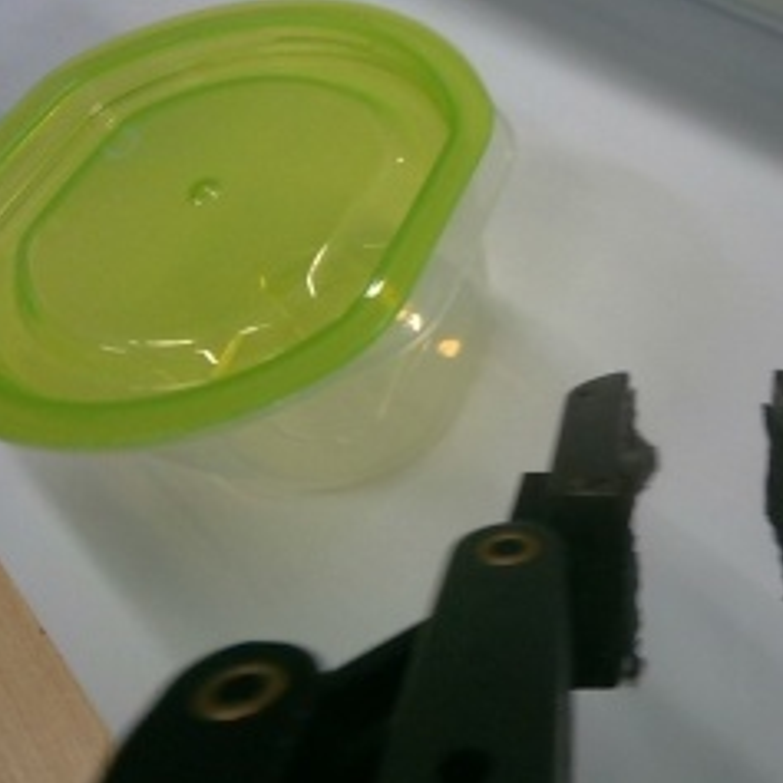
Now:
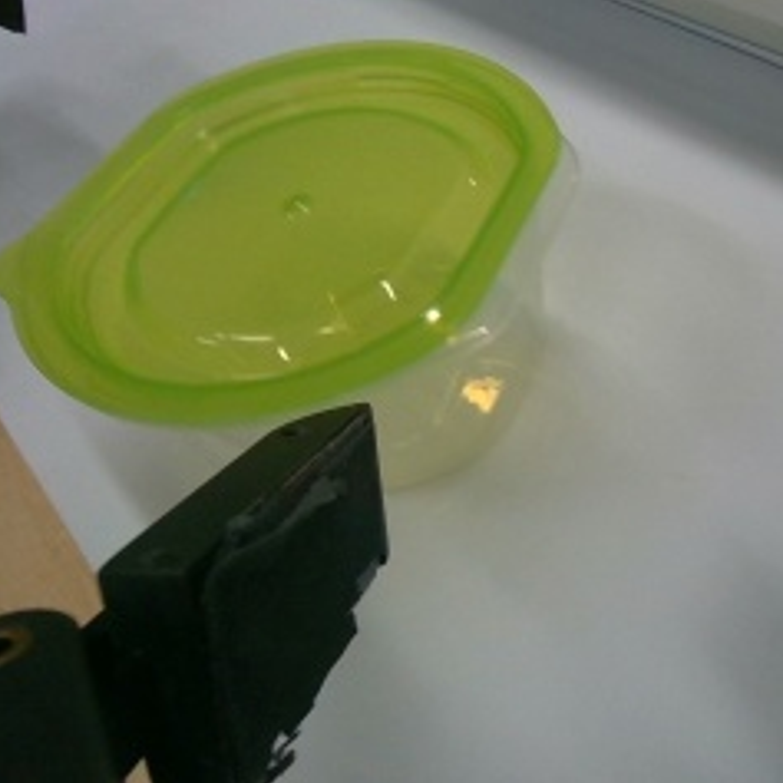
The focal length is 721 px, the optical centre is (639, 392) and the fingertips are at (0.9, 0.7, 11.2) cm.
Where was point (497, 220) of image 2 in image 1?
[426, 202]
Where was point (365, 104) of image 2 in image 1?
[278, 71]
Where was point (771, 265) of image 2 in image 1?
[728, 238]
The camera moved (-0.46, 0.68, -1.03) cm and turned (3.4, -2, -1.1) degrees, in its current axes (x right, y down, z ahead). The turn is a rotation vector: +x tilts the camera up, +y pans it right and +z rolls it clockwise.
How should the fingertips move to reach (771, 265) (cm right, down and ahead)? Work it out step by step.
Same point in image 1: (728, 238)
Lens distortion: small
With the camera's turn undone = (728, 238) rotated by (-3.4, 2, 1.1) degrees = (755, 284)
Parallax in y = 284 - 265 = 19 px
Pixels from centre = 284 - 392 = -108 px
Depth = (focal length * move down - pixels from centre * move ahead) / parallax = (721 * 0.68 - (-108) * (-1.03)) / 19 = (490.28 - 111.24) / 19 = 379.04 / 19 = 19.9 cm
Right of the camera = (x - centre x) * depth / focal length = (771 - 639) * 19.9 / 721 = 3.6 cm
Down from the camera = (y - centre y) * depth / focal length = (265 - 392) * 19.9 / 721 = -3.5 cm
From the fingertips = (right, down, depth) - fingertips = (3.6, -3.5, 19.9) - (0.9, 0.7, 11.2) = (2.7, -4.2, 8.7) cm
Is that point where the fingertips would close? no
